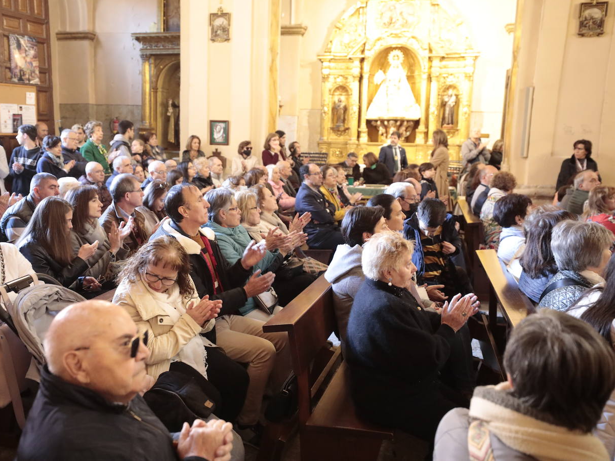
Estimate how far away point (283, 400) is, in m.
3.061
